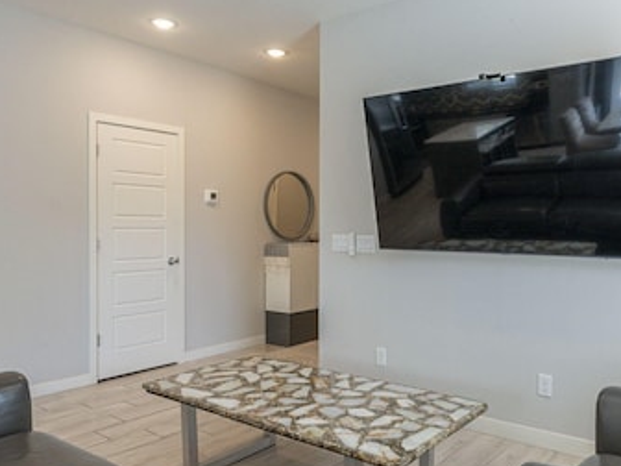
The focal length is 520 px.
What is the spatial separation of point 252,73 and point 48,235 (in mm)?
2277

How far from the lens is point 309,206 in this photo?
230 inches

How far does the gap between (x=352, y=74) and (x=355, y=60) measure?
10 centimetres

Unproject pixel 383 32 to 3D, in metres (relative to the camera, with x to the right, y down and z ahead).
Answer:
(0.49, -1.31, 3.34)

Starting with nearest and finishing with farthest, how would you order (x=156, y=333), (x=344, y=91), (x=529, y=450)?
(x=529, y=450)
(x=344, y=91)
(x=156, y=333)

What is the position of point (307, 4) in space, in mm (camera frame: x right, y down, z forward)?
(2, -1499, 3418)

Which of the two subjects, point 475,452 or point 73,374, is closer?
point 475,452

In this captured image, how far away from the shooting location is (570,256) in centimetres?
244

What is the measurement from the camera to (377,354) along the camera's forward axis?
3.40 meters

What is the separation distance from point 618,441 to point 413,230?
163cm

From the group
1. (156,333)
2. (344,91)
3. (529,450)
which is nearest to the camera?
(529,450)

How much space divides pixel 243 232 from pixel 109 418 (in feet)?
7.18

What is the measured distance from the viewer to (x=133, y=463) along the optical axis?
2.73 m

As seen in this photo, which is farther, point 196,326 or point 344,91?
point 196,326

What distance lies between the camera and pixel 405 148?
2.94 meters

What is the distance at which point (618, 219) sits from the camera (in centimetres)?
223

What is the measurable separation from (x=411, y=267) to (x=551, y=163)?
1.14 meters

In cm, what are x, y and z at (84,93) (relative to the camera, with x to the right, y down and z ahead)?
(-165, -104, 408)

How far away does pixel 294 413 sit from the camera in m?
2.09

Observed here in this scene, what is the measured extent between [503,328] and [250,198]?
3.04 meters

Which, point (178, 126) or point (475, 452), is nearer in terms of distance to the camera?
point (475, 452)

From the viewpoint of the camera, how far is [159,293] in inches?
178

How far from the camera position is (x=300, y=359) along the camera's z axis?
181 inches
